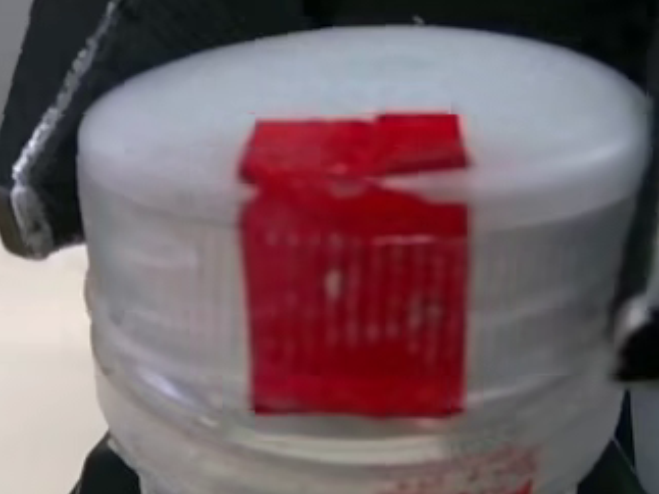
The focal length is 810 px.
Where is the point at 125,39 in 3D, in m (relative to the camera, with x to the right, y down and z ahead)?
(-0.015, -0.015, 0.060)

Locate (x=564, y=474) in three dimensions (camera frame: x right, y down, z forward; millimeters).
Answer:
(16, 16, 56)

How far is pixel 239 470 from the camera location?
5.2 cm

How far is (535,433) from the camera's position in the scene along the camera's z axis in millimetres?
54

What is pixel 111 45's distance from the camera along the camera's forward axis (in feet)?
0.194

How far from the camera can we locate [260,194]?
50mm

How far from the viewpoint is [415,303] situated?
1.98 inches

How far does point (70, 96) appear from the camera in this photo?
57 millimetres

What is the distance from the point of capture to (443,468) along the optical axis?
0.168ft

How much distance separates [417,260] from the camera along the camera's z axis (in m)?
0.050

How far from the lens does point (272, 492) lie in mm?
52
